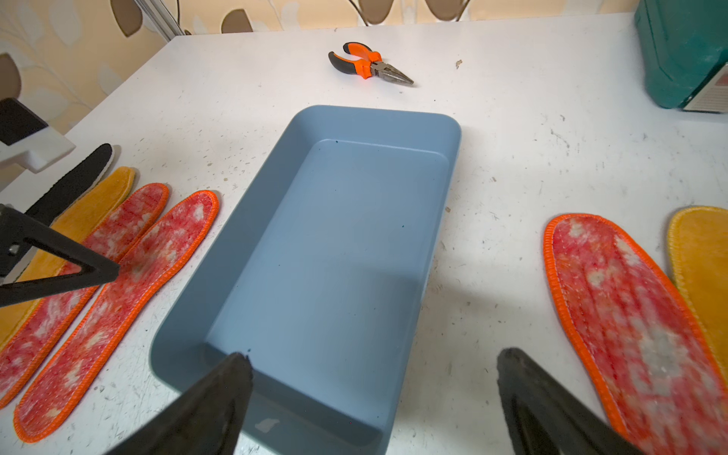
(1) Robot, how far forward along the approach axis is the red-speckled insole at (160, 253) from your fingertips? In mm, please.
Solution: 169 millimetres
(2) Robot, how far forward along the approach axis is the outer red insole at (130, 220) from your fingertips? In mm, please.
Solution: 217 millimetres
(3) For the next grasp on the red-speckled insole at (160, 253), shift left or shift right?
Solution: left
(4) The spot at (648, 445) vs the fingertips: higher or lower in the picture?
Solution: lower
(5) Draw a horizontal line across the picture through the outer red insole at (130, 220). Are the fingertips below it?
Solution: yes
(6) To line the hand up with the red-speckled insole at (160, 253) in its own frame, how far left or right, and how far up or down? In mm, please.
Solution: 229 millimetres to the left, then 63 millimetres down
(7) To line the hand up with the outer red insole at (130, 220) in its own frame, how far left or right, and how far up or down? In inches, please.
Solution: 12 inches to the left, then 2 inches down
